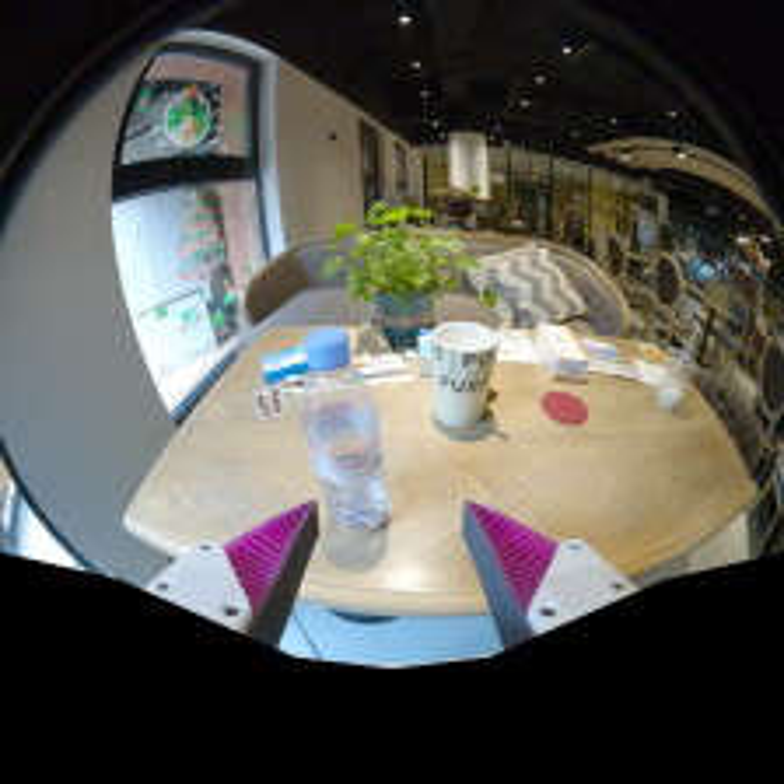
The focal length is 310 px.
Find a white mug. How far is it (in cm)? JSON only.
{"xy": [463, 372], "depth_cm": 37.9}
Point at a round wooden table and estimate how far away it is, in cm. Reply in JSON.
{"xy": [526, 481], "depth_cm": 34.8}
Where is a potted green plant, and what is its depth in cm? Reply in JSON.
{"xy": [404, 260], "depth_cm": 54.5}
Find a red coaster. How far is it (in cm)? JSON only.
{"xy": [565, 407], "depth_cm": 45.9}
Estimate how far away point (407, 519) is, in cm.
31.8
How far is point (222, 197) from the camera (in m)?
1.160
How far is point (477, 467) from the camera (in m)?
0.376
